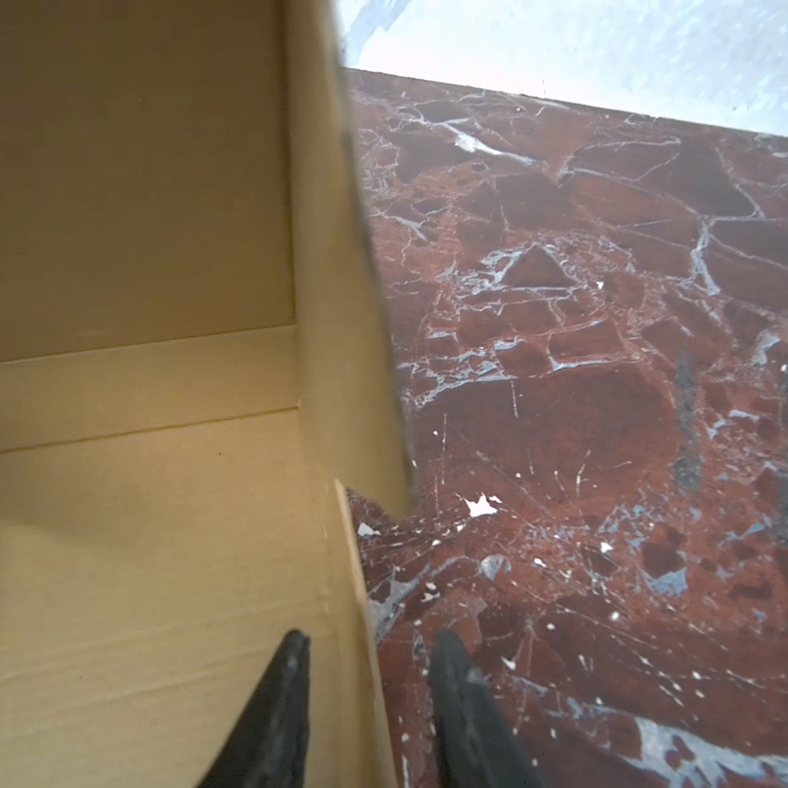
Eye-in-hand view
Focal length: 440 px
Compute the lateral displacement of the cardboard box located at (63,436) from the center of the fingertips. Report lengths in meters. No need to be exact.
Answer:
Left: 0.13 meters
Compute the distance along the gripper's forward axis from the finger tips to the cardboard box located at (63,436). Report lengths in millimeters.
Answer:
About 95 millimeters
